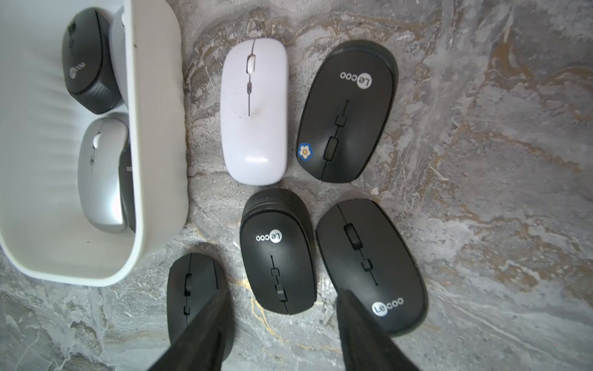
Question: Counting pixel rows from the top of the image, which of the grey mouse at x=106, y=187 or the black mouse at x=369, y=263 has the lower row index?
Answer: the grey mouse

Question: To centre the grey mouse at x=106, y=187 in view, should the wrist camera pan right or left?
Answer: left

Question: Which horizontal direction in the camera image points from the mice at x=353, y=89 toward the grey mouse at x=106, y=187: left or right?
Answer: left

